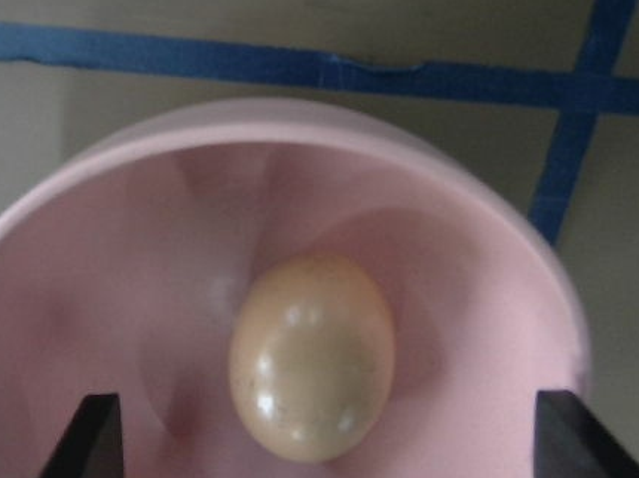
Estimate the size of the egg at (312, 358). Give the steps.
True size ~ 5.2 cm
Edges: (312, 256), (312, 462)
Size in pixels = 462 - 256 = 206 px
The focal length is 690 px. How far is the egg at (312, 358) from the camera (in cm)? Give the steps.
Depth = focal length * true size / size in pixels = 690 * 5.2 / 206 = 17.4 cm
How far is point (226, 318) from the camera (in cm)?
19.0
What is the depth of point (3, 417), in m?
0.16
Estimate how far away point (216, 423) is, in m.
0.20
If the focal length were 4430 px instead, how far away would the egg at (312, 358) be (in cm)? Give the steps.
Depth = focal length * true size / size in pixels = 4430 * 5.2 / 206 = 111.8 cm
